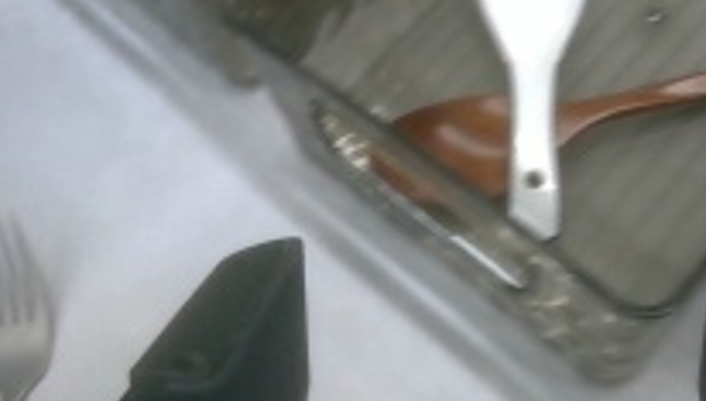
> At what distance from the camera does the spot at column 416, row 169 appear? Reply in plain English.
Maybe 19.5 centimetres.
> Check whether the distance from the camera to the brown wooden spoon at column 676, row 90 is below 48 centimetres. (Y/N)
Y
> Work out how far the spot at column 22, row 378 is from the camera's viewpoint. Reply in plain English.
26.8 centimetres or so.
> How far into the scene is the spot at column 128, row 200, counting from the camera? Reply in plain English.
The camera is 29.4 centimetres from the spot at column 128, row 200.
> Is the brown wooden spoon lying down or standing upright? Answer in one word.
Lying
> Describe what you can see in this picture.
A clear container on a pale surface has a brown wooden spoon and a white utensil with a hole in its handle. Part of a metal fork shows at the left edge. A dark gripper finger reaches in from the bottom, and the picture is a little blurry.
